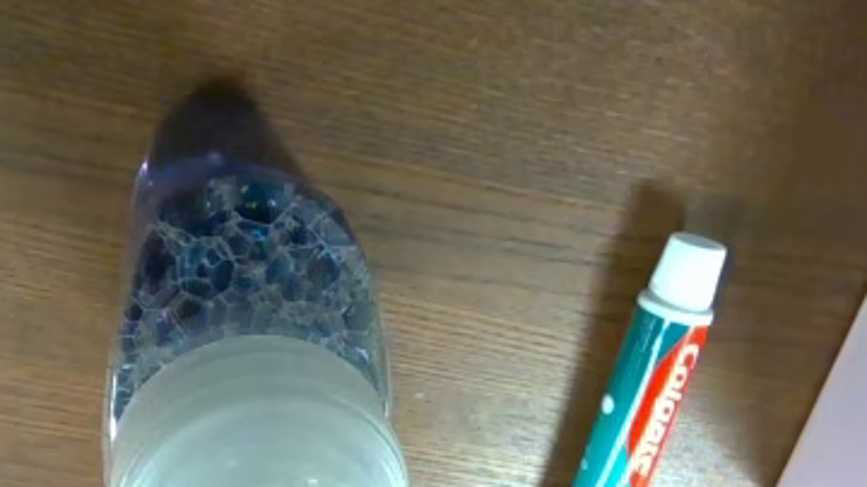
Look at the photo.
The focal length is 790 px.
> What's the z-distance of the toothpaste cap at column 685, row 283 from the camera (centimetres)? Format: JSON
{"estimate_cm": 22.7}
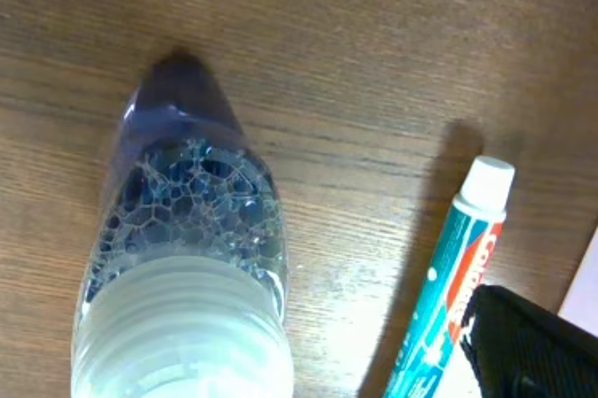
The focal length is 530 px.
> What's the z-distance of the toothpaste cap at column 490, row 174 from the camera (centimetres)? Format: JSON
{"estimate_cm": 21.6}
